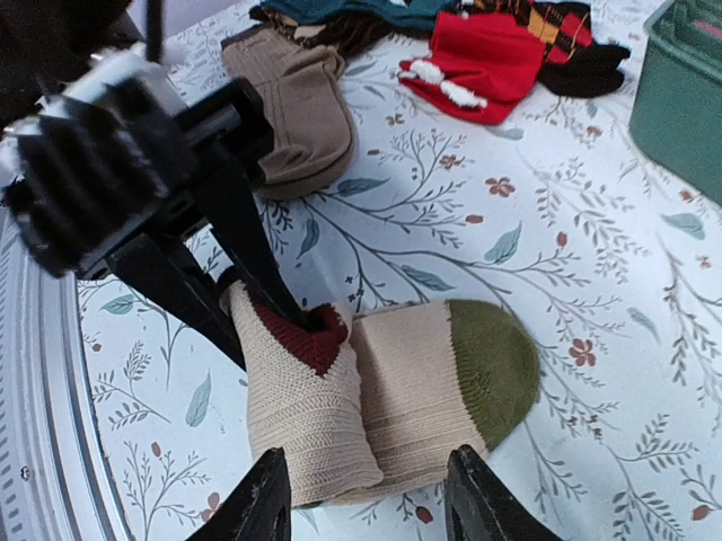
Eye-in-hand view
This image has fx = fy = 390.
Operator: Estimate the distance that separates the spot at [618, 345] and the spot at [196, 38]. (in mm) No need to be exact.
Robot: 590 mm
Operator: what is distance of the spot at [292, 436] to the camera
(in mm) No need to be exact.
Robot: 113 mm
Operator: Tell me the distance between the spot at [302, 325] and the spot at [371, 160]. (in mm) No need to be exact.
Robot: 132 mm
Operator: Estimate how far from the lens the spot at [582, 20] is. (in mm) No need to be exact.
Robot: 275 mm
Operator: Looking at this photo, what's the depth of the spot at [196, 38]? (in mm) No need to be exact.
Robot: 448 mm
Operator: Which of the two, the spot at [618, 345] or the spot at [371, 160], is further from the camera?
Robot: the spot at [371, 160]
